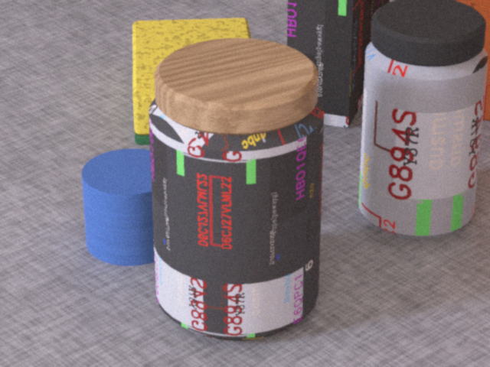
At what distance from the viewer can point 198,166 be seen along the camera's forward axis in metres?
0.606

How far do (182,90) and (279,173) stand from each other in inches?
2.15

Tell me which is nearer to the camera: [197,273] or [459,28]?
[197,273]

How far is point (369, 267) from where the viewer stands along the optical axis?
2.324ft

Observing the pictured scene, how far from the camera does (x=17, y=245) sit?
0.727m

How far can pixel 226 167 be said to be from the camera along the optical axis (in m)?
0.603

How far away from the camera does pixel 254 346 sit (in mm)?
651

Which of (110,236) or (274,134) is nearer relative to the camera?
(274,134)

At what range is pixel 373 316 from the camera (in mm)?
672

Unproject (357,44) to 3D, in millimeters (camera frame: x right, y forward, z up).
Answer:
(65, 826, 81)

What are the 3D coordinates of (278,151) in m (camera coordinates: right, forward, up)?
(0.014, 0.604, 0.014)

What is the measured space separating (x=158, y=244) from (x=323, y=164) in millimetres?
177

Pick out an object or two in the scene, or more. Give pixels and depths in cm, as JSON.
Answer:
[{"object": "jar", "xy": [236, 187], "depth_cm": 60.7}]

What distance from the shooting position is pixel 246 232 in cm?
61.9

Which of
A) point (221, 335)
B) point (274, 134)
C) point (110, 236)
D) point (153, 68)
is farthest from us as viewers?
point (153, 68)

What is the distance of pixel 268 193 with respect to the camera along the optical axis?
0.612m

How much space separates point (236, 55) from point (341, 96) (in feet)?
0.669

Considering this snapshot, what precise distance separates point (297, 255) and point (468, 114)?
12.4cm
